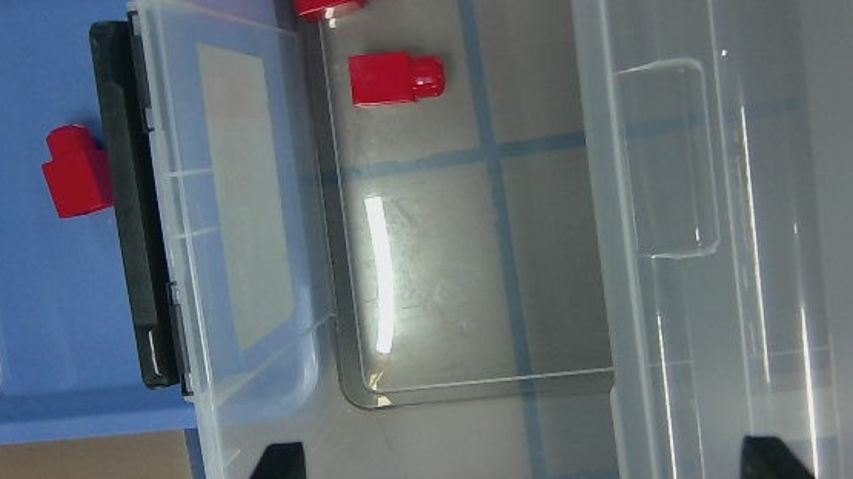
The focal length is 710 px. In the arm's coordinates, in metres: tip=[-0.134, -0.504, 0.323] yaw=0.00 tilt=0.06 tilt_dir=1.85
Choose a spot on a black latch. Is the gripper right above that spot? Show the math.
Black latch: pixel (129, 214)
Where the gripper would land: (494, 259)
Gap right in the image ≈ -0.173 m
Gap up in the image ≈ 0.044 m
Image right, in the arm's axes = (cos(yaw), sin(yaw)) = (cos(0.00), sin(0.00)) = (1.000, 0.000)
Image up, in the arm's axes = (-sin(yaw), cos(yaw)) = (0.000, 1.000)
Move = gap right × image right + gap up × image up = -0.173 × (1.000, 0.000) + 0.044 × (0.000, 1.000) = (-0.173, 0.044) m
Goal = tip + move = (-0.134, -0.504) + (-0.173, 0.044) = (-0.307, -0.460) m
Length of the move = √((-0.173)² + 0.044²) = 0.179 m
Lined up (within 0.02 m)? 0.179 ≥ 0.02, so no
